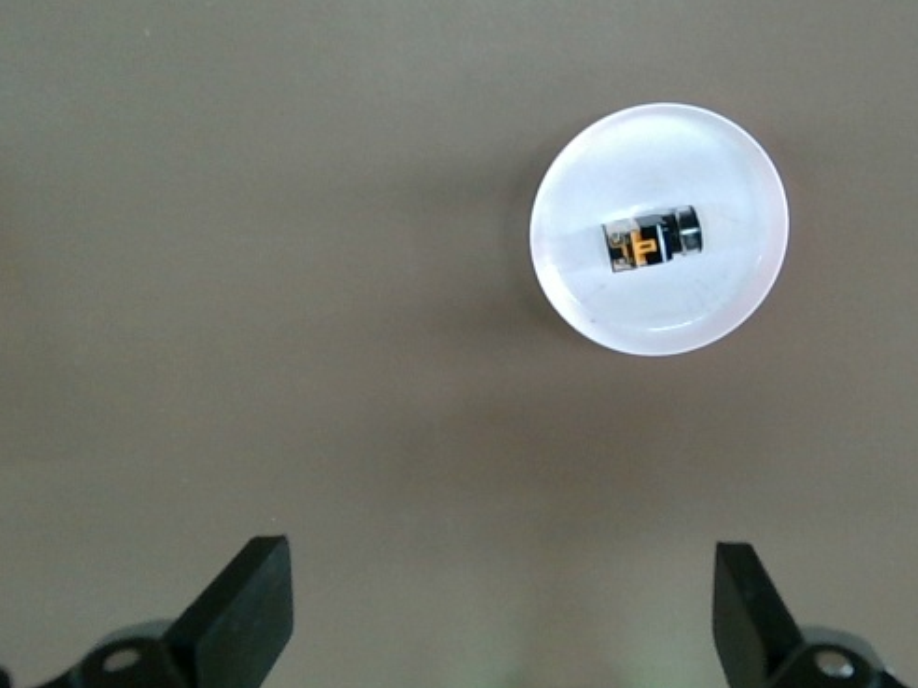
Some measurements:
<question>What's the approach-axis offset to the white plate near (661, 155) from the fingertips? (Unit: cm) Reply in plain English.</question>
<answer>The approach depth from the fingertips to the white plate near (661, 155) is about 36.2 centimeters.</answer>
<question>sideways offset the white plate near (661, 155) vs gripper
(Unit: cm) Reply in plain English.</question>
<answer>The side offset from the fingertips to the white plate near (661, 155) works out to 8.8 centimeters right.</answer>
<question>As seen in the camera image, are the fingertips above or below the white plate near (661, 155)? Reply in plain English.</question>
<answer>The fingertips appear below the white plate near (661, 155) in the camera image.</answer>
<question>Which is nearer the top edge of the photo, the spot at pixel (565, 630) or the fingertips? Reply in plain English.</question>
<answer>The fingertips are nearer the top of the photo than the spot at pixel (565, 630).</answer>
